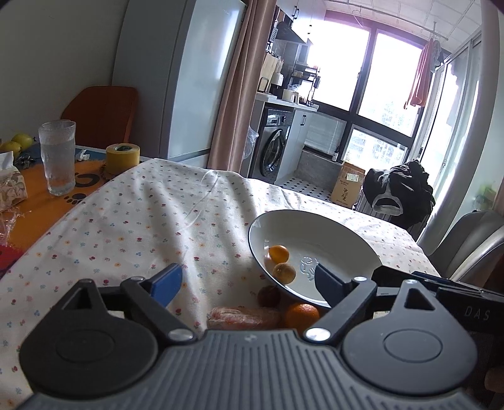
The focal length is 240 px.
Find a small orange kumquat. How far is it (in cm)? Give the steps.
Pixel: (279, 254)
Opposite edges: (269, 256), (288, 252)
Apparent size = √((288 - 269)² + (256 - 252)²) = 19 px
Real size ≈ 2.5 cm
Depth = focal length × real size / apparent size = 240 × 2.5 / 19 = 31.6 cm
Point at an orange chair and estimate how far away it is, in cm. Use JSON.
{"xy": [101, 114], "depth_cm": 84.8}
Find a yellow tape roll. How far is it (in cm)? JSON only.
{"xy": [122, 157], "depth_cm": 42.8}
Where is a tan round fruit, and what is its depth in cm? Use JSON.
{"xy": [284, 273], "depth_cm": 27.0}
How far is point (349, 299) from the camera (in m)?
0.078
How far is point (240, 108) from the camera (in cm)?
119.1
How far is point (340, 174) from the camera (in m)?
2.320
